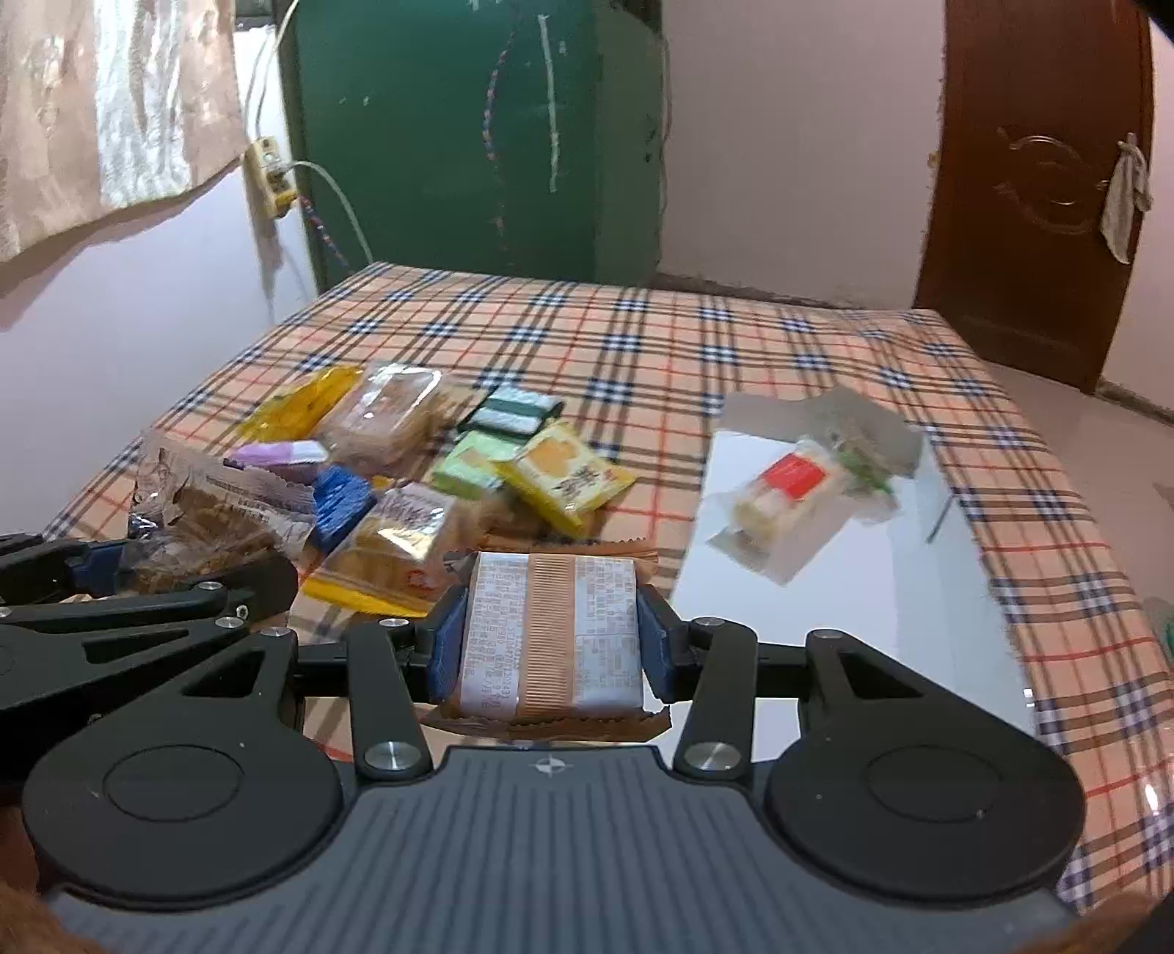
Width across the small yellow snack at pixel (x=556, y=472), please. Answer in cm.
5.8
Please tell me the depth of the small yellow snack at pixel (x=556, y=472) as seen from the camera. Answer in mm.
325
